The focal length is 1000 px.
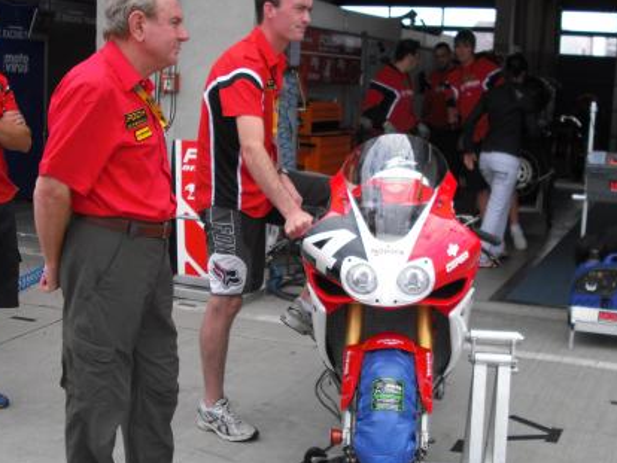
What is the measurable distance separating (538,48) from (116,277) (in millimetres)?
18918

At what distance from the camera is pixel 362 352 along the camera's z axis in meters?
3.39

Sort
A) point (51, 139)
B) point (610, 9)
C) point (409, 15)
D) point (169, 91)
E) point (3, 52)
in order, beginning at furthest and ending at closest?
point (610, 9)
point (409, 15)
point (3, 52)
point (169, 91)
point (51, 139)

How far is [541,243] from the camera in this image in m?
9.90

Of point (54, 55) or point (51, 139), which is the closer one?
point (51, 139)

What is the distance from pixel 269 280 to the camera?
7.11m

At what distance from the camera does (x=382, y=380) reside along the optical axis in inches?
127

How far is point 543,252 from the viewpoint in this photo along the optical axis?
9.39 metres

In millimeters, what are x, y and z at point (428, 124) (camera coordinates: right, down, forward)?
(1426, -1274, 11852)

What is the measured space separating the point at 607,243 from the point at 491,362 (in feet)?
10.4

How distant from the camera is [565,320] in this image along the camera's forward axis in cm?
665

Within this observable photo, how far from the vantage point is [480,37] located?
25.2m

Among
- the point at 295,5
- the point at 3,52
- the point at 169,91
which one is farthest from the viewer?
the point at 3,52

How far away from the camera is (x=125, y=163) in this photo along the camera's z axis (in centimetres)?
315

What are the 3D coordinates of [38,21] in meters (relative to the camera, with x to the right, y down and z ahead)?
(-2.90, -2.26, 10.84)

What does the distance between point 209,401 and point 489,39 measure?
21.9m

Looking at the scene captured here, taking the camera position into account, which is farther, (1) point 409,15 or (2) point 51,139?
(1) point 409,15

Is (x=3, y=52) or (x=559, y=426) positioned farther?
(x=3, y=52)

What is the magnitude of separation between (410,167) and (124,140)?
1.12 metres

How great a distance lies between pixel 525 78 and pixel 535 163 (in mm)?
1174

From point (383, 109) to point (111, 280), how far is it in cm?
666

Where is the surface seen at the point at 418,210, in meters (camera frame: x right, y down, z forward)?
(0.38, -0.07, 3.48)

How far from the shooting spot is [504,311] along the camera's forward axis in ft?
22.5
